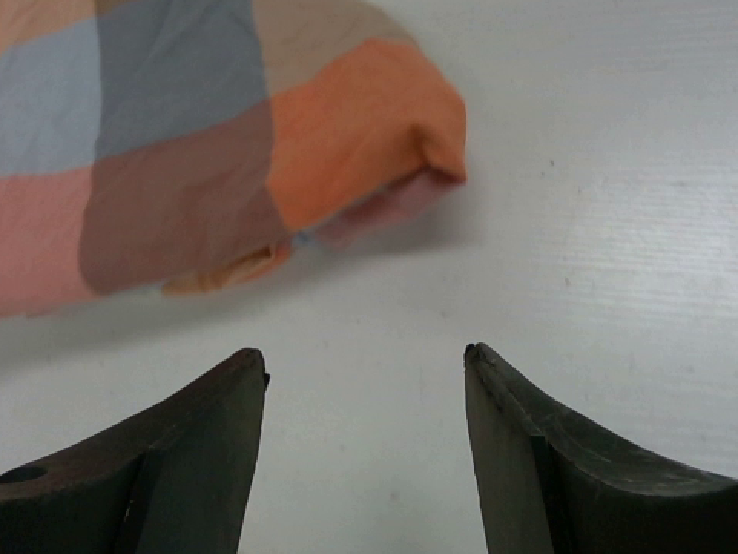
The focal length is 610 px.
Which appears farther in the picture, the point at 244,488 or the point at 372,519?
the point at 372,519

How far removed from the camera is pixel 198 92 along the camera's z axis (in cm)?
32.5

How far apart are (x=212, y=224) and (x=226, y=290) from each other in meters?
0.071

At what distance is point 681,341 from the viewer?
25.7cm

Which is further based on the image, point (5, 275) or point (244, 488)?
point (5, 275)

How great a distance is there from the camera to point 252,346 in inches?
13.02

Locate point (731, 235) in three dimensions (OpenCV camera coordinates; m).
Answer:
(0.157, -0.018, 0.257)

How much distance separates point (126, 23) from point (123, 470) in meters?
0.357

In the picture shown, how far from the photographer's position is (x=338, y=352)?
0.312m

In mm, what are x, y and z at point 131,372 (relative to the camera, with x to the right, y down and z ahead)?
(-139, 56, 356)

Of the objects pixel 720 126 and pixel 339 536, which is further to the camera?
pixel 339 536

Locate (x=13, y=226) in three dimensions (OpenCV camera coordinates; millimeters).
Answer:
(-180, -26, 309)

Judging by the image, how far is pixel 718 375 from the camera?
249 millimetres

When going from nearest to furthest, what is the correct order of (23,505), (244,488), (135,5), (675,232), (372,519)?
1. (23,505)
2. (244,488)
3. (675,232)
4. (372,519)
5. (135,5)

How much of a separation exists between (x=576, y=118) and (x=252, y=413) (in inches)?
8.95

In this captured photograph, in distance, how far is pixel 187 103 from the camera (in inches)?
12.81

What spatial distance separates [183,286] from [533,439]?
0.911ft

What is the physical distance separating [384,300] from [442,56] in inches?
5.27

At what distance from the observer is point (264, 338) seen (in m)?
0.329

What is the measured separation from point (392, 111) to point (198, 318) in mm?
167

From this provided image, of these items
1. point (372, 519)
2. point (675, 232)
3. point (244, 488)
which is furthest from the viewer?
point (372, 519)

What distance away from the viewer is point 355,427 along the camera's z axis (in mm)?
301

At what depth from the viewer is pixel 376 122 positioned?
25.6 cm
